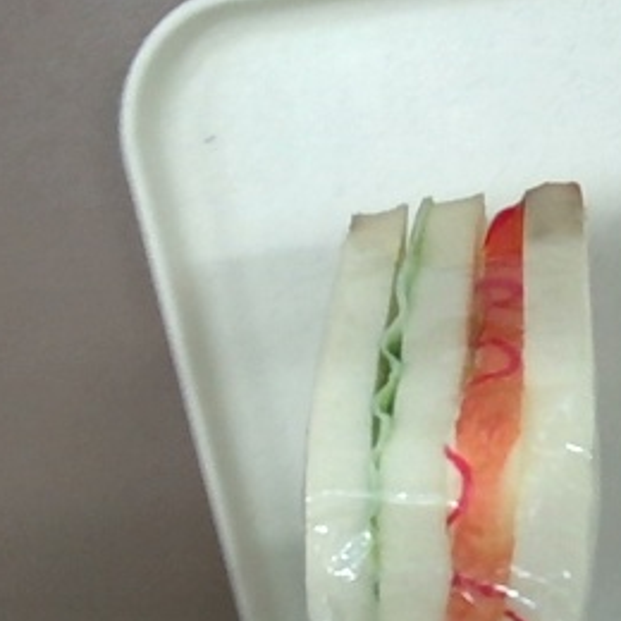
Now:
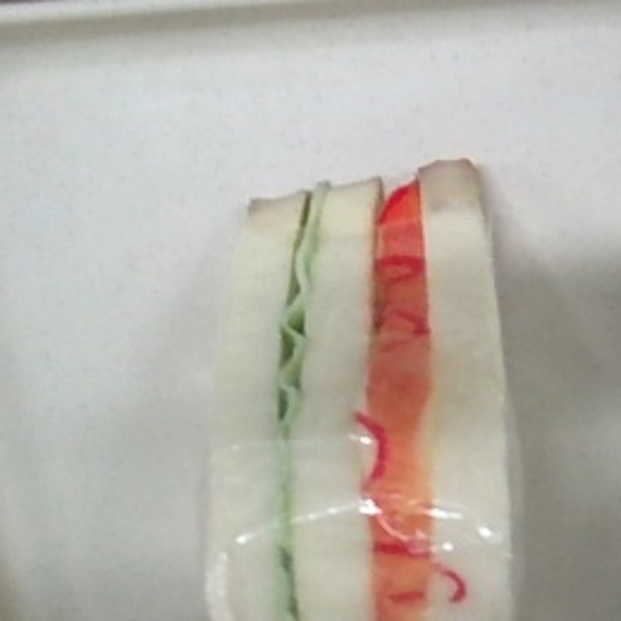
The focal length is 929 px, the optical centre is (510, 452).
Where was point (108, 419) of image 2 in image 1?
[322, 320]
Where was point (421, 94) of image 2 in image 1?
[574, 35]
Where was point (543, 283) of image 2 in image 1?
out of view
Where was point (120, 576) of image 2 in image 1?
hidden
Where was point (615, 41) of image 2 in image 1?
out of view
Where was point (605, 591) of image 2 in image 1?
out of view
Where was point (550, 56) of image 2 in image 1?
out of view
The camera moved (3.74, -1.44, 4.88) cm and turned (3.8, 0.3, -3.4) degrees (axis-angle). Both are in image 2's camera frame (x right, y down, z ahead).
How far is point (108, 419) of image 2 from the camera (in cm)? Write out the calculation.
Same point in image 1: (322, 320)
Lens distortion: small
Without the rotation = (322, 320) rotated by (-3.8, -0.3, 3.4) degrees = (325, 371)
Parallax in x = 325 - 108 = 217 px
Pixels from centre = 325 - 510 = -185 px
Depth = (focal length · move right - pixels from centre · move ahead) / parallax = (929 · 3.74 - (-185) · 4.88) / 217 = (3474.46 - (-902.8)) / 217 = 4377.26 / 217 = 20.2 cm
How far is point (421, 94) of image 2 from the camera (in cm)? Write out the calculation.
Same point in image 1: (574, 35)
Lens distortion: small
Without the rotation = (574, 35) rotated by (-3.8, -0.3, 3.4) degrees = (590, 111)
Parallax in x = 590 - 421 = 169 px
Pixels from centre = 590 - 510 = 80 px
Depth = (focal length · move right - pixels from centre · move ahead) / parallax = (929 · 3.74 - 80 · 4.88) / 169 = (3474.46 - 390.4) / 169 = 3084.06 / 169 = 18.2 cm
